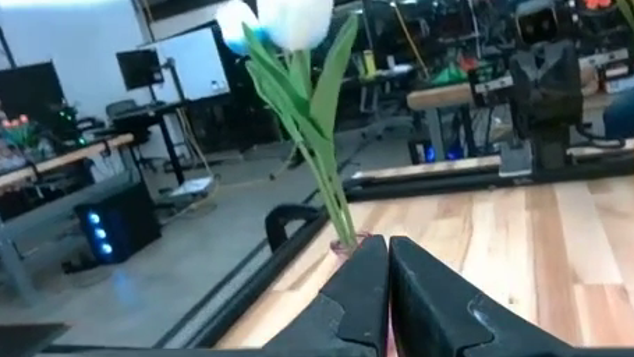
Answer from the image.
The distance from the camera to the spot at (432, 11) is 15 ft.
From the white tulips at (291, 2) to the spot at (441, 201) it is 2 ft.
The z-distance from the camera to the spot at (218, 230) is 12 ft.
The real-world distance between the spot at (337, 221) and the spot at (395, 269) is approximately 1 ft.
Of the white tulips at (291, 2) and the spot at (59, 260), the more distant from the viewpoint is the spot at (59, 260).
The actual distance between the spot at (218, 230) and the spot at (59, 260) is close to 4 ft.
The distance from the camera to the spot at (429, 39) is 15 ft.
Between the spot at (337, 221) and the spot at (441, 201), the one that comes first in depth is the spot at (337, 221).
